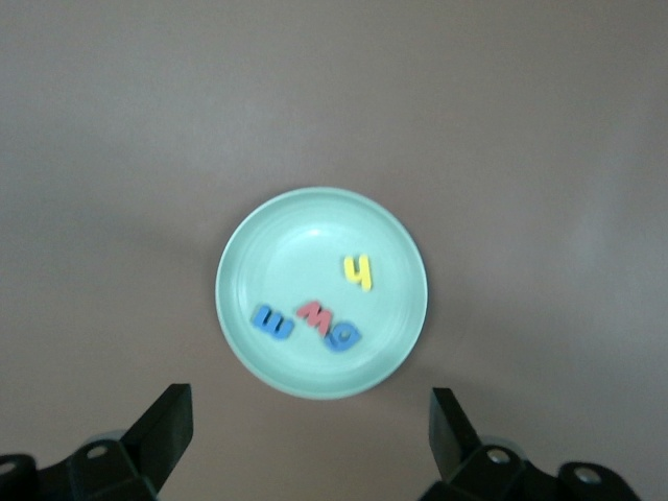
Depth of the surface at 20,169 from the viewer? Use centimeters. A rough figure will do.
41 cm.
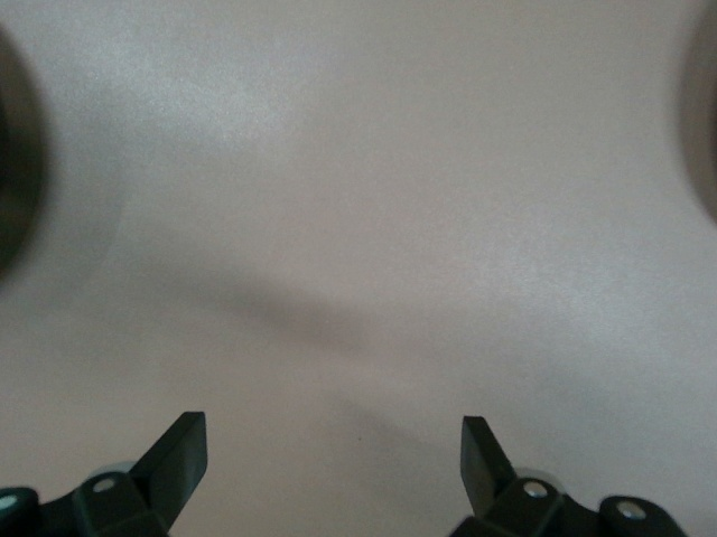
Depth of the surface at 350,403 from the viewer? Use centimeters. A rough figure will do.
25 cm.
